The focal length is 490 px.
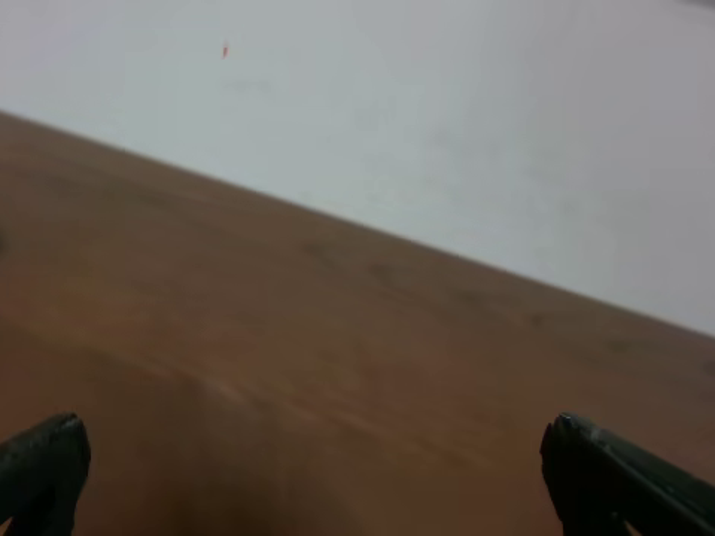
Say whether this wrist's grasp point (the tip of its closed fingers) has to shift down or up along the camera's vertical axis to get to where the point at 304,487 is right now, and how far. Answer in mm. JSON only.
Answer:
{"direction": "down", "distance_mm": 117}

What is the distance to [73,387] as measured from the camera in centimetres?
33.0

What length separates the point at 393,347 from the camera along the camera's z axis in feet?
1.580

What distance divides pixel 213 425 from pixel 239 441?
2.2cm

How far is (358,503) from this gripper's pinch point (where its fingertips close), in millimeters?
270

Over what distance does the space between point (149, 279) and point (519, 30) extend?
47.4 centimetres

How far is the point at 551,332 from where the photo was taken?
59.8cm

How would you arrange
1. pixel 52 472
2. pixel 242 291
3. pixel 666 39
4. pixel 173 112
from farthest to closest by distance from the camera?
1. pixel 173 112
2. pixel 666 39
3. pixel 242 291
4. pixel 52 472

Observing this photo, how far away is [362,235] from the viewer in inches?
25.65

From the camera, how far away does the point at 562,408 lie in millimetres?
485

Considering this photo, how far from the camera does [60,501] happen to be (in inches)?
3.21

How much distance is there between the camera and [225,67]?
23.00 inches

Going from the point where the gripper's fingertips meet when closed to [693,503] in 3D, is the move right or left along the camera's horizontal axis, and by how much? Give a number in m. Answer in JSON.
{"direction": "right", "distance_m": 0.051}

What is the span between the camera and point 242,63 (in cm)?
58.1

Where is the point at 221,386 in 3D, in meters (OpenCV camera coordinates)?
(-0.108, 0.094, 0.376)

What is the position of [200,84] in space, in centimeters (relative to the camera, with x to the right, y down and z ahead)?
(-19.9, -23.3, 59.7)

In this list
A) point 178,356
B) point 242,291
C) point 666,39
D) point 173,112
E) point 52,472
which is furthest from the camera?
point 173,112

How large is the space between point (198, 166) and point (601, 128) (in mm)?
510

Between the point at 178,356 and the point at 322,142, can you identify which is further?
the point at 322,142

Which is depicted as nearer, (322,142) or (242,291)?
(242,291)

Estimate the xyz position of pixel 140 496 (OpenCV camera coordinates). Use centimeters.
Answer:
(-13.4, 14.1, 28.7)

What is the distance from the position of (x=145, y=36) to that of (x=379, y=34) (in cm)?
28.5

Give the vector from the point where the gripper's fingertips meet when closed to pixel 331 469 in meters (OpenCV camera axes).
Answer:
(-0.011, 0.111, 0.252)

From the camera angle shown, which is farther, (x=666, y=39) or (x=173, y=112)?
(x=173, y=112)

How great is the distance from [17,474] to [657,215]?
28.59 inches

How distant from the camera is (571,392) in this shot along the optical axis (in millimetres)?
512

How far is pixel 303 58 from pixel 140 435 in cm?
45.2
